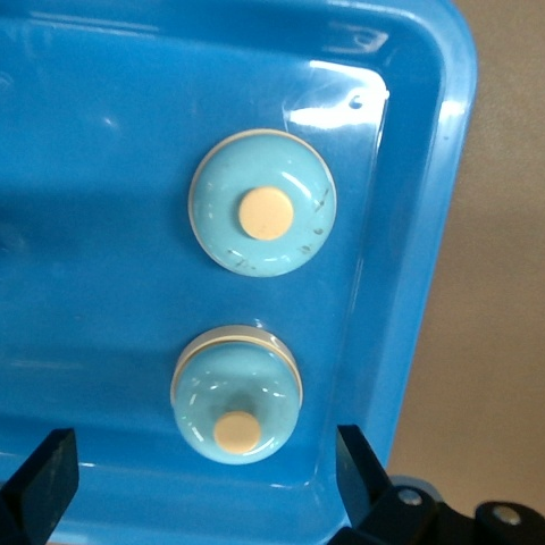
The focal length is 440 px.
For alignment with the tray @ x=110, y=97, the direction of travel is left.
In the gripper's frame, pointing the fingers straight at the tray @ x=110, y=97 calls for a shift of 0.043 m to the left and 0.133 m up.
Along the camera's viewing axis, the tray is 0.191 m out.
